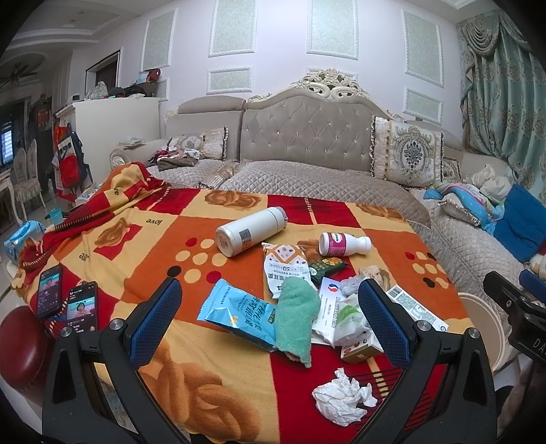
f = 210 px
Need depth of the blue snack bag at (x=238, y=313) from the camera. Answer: 228 millimetres
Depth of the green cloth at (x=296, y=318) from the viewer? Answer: 239 millimetres
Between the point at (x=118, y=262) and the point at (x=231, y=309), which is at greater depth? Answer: The point at (x=118, y=262)
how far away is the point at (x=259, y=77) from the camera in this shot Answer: 1637 millimetres
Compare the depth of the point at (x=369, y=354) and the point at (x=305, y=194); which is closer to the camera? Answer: The point at (x=369, y=354)
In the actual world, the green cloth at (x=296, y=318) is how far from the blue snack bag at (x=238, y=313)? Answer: 71 millimetres
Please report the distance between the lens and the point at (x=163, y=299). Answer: 89 millimetres
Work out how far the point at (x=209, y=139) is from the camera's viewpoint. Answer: 1682 millimetres
